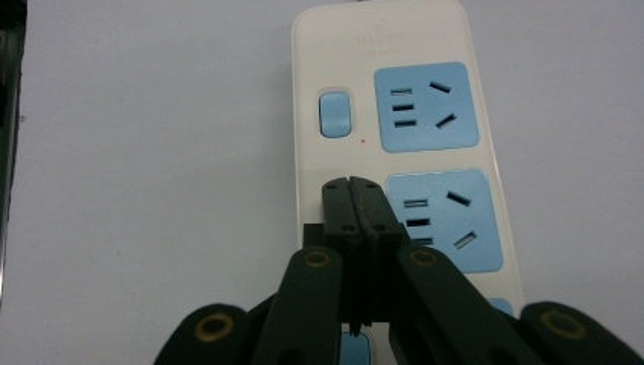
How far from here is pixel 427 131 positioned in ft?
0.38

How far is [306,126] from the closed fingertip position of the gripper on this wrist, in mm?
33

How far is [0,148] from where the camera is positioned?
166 millimetres

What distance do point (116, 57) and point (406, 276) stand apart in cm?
18.4

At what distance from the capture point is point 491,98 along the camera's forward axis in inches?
5.88

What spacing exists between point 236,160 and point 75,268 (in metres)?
0.08

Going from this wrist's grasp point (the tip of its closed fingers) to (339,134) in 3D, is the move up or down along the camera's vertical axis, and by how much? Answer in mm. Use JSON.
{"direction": "up", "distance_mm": 25}

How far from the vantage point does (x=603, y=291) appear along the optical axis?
0.12 meters

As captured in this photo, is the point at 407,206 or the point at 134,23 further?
the point at 134,23

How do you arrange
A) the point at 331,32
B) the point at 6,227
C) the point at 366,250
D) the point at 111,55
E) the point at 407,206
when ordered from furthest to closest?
the point at 111,55 > the point at 6,227 > the point at 331,32 > the point at 407,206 > the point at 366,250

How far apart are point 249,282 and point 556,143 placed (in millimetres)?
144

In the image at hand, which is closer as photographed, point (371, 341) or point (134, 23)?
point (371, 341)

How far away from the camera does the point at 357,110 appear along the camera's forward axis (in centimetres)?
12.1

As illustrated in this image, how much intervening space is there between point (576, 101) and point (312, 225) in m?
0.14

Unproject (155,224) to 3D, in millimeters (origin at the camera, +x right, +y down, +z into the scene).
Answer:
(-74, 18, 146)

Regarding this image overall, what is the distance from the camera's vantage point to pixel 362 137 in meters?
0.12

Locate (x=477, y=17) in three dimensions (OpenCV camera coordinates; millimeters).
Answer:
(76, -81, 161)

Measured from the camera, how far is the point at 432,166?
0.11m

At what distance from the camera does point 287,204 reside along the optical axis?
14.4cm

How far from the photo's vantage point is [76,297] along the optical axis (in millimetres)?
140

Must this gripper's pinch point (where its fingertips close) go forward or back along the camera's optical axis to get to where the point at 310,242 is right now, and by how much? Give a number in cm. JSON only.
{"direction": "back", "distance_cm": 3.0}

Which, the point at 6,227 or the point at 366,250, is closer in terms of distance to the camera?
the point at 366,250

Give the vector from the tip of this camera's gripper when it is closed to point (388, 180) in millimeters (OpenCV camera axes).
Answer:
(13, -8, 0)

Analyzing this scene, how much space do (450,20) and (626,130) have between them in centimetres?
9.1

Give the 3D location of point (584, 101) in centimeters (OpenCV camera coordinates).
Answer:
(11.7, -3.6, 14.6)

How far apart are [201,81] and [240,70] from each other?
2.0 centimetres

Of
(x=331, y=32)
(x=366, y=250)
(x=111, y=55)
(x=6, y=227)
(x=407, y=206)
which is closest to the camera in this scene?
(x=366, y=250)
